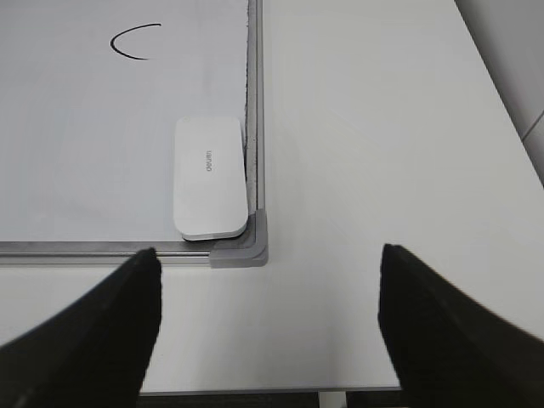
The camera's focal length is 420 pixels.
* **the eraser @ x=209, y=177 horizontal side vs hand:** left
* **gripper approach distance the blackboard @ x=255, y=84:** 368 mm
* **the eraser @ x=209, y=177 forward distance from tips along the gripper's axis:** 249 mm
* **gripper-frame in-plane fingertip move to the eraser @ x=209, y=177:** left 50 mm, down 73 mm
